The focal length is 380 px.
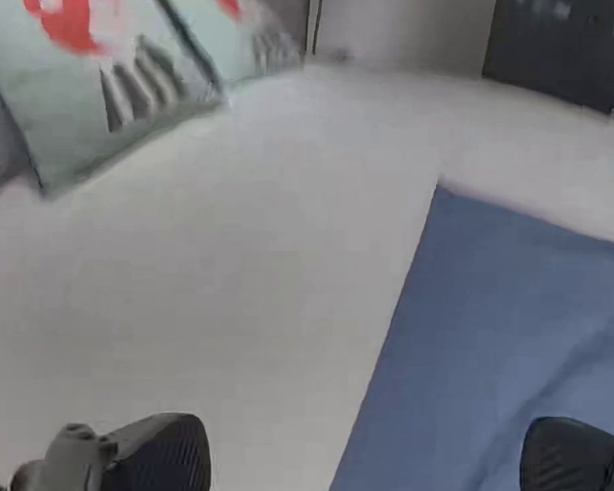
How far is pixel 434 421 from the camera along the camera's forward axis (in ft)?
0.745

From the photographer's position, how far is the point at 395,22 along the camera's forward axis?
2423 mm

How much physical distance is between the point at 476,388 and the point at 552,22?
294.9 centimetres

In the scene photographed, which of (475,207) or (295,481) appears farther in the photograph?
(475,207)

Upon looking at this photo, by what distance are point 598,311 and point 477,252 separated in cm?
14.3

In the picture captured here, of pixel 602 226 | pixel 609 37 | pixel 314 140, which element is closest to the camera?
pixel 602 226

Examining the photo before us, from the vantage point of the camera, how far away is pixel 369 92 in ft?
2.959

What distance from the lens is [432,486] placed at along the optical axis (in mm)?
190

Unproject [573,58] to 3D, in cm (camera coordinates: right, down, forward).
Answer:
(190.7, -142.5, 210.3)

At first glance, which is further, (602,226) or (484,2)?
(484,2)

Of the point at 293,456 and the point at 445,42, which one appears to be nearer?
the point at 293,456

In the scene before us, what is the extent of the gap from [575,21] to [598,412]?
9.794ft

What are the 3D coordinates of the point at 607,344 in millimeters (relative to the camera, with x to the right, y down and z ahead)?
(268, 91, 261)

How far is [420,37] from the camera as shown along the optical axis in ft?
7.975

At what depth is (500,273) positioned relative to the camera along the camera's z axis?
345mm

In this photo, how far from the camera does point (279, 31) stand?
105.1 centimetres

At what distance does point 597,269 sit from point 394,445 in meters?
0.319

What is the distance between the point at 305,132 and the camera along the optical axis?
0.640m

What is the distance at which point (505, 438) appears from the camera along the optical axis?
209 millimetres

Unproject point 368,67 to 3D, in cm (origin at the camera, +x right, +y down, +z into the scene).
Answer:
(19.7, -62.0, 121.6)

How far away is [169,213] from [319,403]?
0.946ft

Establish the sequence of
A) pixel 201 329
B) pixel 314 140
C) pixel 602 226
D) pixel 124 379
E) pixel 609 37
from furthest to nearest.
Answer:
pixel 609 37, pixel 314 140, pixel 602 226, pixel 201 329, pixel 124 379
